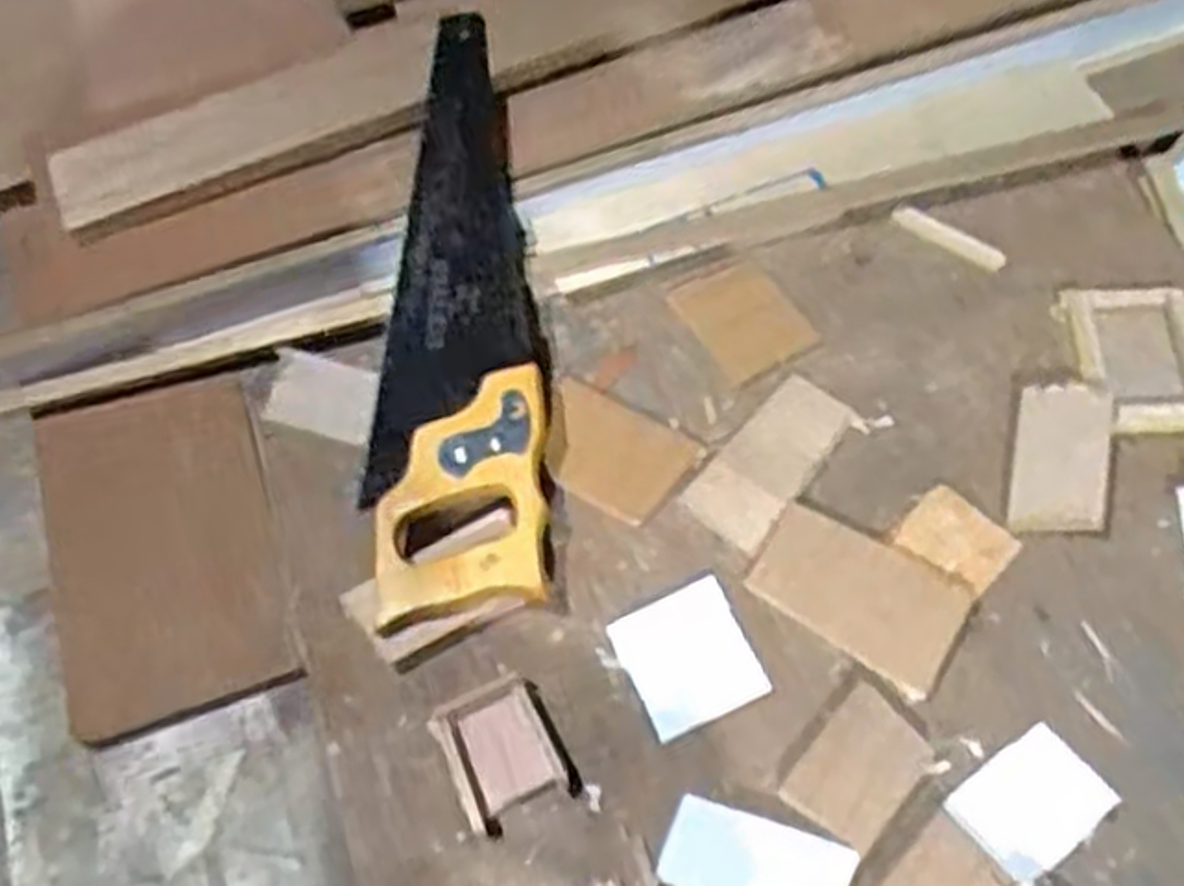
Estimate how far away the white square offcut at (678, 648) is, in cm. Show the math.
Opposite edges: (656, 599), (718, 719)
Real span ≈ 7.5 cm
Span in pixels = √((718 - 656)² + (719 - 599)²) = 135 px
Focal length ≈ 1250 px
Distance from the camera = focal length × real span / span in pixels = 1250 × 7.5 / 135 = 69.4 cm
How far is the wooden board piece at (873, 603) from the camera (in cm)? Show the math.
Opposite edges: (765, 541), (949, 652)
Real span ≈ 12.0 cm
Span in pixels = √((949 - 765)² + (652 - 541)²) = 215 px
Distance from the camera = focal length × real span / span in pixels = 1250 × 12.0 / 215 = 69.8 cm
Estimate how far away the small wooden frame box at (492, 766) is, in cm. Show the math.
Opposite edges: (439, 707), (500, 836)
Real span ≈ 7.5 cm
Span in pixels = √((500 - 439)² + (836 - 707)²) = 143 px
Distance from the camera = focal length × real span / span in pixels = 1250 × 7.5 / 143 = 65.6 cm
